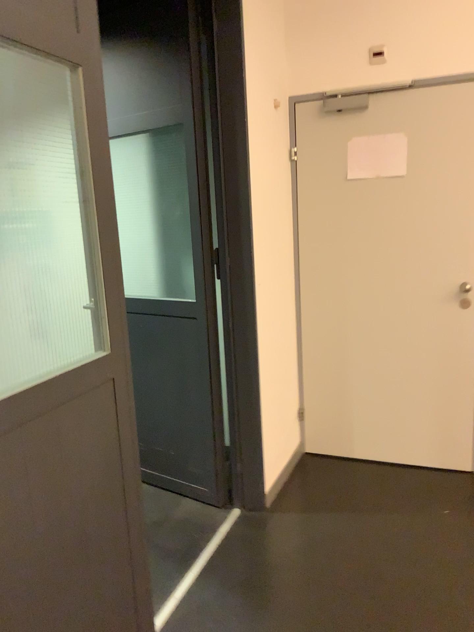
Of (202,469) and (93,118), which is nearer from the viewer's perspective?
(93,118)

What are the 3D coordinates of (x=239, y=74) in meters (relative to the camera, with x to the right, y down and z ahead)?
(0.01, -1.03, 2.27)

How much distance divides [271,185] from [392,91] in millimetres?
757

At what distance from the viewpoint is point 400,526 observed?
239cm

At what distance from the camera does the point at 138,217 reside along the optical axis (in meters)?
2.65

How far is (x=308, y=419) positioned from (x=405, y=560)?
43.0 inches

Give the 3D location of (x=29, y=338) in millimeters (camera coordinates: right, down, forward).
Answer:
(-514, 59, 1303)

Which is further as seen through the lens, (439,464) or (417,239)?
(439,464)

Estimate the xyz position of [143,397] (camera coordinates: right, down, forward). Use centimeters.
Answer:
(-50, 44, 280)

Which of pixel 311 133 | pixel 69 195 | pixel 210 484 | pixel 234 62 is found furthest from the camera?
pixel 311 133

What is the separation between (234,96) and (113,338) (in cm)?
126

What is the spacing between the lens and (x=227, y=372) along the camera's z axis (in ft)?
8.20

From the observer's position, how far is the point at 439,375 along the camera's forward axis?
9.27 ft

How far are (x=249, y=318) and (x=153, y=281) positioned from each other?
1.81 ft

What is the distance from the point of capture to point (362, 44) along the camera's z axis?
266 cm

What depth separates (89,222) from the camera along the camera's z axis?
1.51 m

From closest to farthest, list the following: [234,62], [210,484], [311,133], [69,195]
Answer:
[69,195]
[234,62]
[210,484]
[311,133]

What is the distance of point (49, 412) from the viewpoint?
53.5 inches

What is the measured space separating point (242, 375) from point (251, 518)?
0.68m

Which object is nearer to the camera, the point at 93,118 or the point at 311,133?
the point at 93,118

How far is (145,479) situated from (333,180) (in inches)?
74.4

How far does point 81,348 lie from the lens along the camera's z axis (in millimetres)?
1493

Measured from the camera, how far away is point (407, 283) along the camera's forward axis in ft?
9.19
